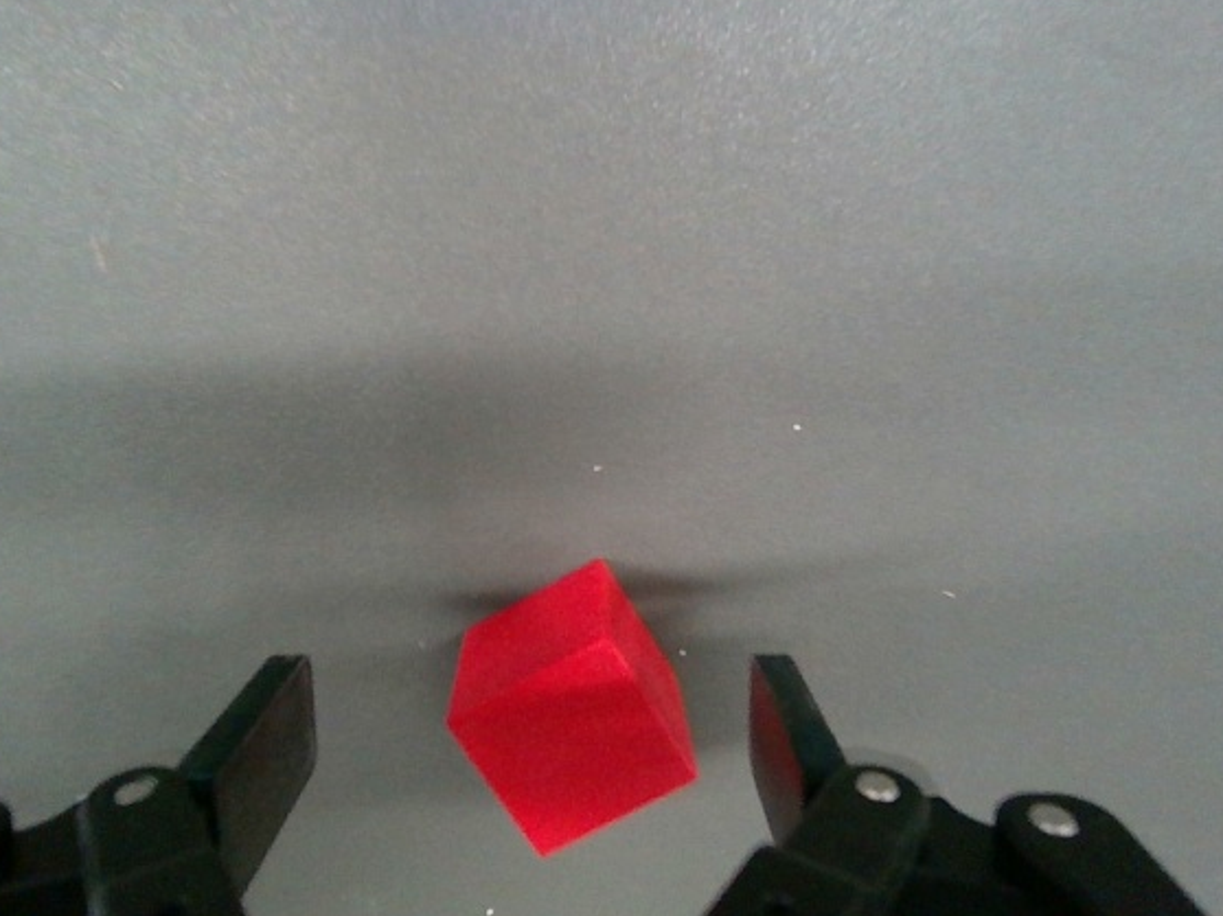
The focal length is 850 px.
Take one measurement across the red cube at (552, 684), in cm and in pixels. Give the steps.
True size ≈ 4.8 cm
Endpoints: (508, 605), (626, 815)
Size in the image = √((626 - 508)² + (815 - 605)²) = 241 px
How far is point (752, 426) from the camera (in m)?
0.18
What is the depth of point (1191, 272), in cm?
17.2
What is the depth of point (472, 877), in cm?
19.7
